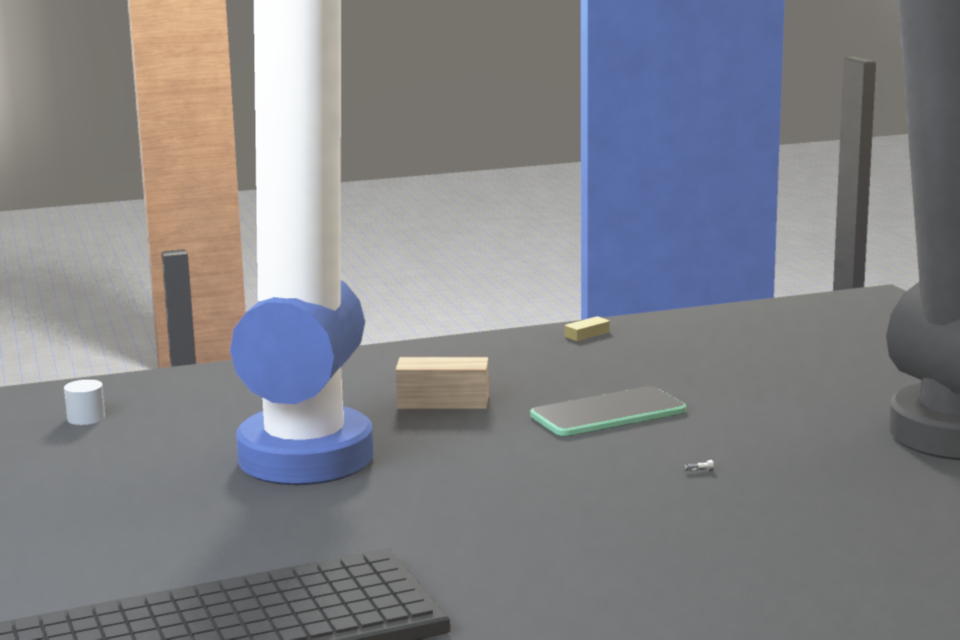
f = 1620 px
The distance between the lens and the phone at (607, 411) is 1.59 metres.
The range from the camera to the block at (587, 328) is 1.83 metres.
The cylinder at (84, 402) lies at roughly 1.60 metres from the camera.
The segment joining pixel (946, 51) and the block at (587, 328) has a length of 0.59 metres.
The depth at pixel (749, 23) is 2.95 metres.
distance from the phone at (607, 411) to pixel (749, 23) is roughly 1.54 metres
Measured from the camera, pixel (813, 214) is 5.54 metres away.
